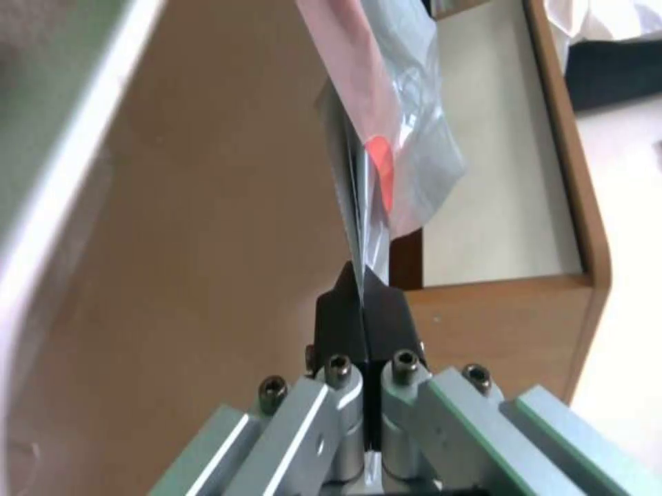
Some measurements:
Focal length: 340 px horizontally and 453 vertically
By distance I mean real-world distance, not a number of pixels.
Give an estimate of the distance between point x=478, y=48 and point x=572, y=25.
~250 mm
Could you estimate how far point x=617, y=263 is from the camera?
~589 mm
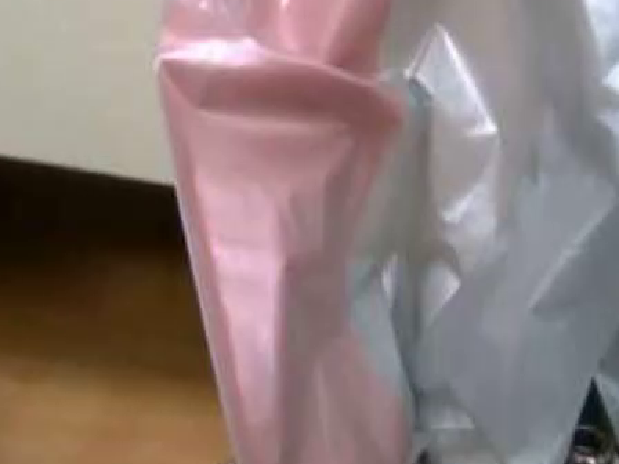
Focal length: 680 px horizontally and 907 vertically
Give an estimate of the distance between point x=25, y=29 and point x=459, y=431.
~254 mm
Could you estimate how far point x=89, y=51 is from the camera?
~295 mm
